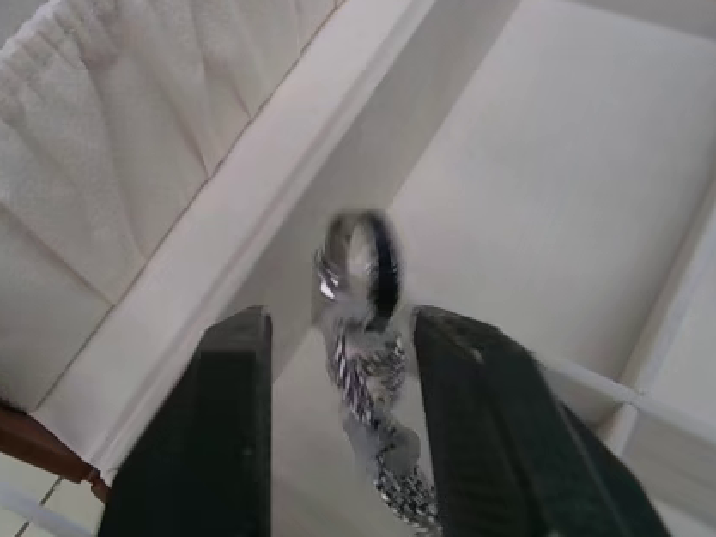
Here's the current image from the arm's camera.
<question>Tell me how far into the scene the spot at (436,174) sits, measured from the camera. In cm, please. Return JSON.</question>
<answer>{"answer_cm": 21.4}</answer>
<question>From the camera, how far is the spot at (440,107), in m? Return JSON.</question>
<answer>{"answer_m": 0.215}</answer>
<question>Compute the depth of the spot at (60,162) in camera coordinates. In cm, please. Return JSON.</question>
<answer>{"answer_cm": 13.7}</answer>
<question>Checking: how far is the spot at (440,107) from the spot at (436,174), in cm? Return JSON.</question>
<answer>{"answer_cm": 2.1}</answer>
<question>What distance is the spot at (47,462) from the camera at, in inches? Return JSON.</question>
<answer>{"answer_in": 5.4}</answer>
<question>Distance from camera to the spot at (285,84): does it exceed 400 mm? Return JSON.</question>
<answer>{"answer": false}</answer>
